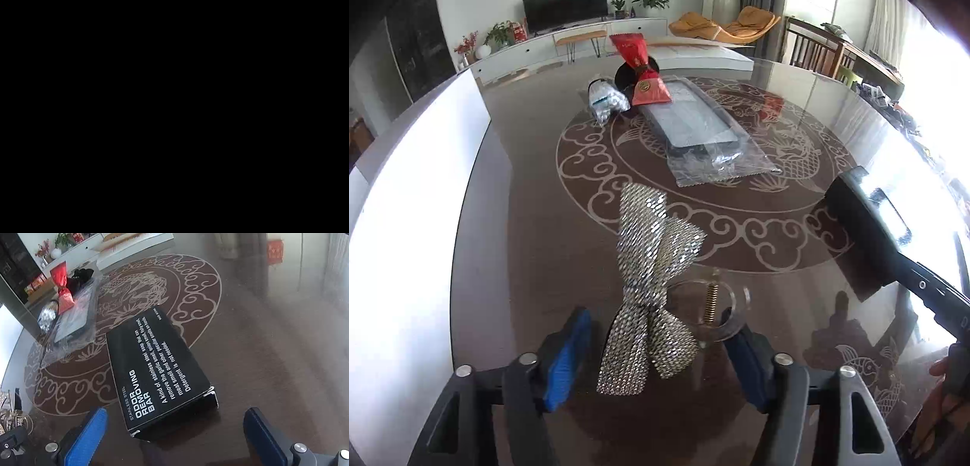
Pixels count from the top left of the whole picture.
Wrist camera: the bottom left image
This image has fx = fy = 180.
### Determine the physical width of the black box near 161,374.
Approx. 2.3 inches

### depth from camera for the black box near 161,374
Approx. 4.8 inches

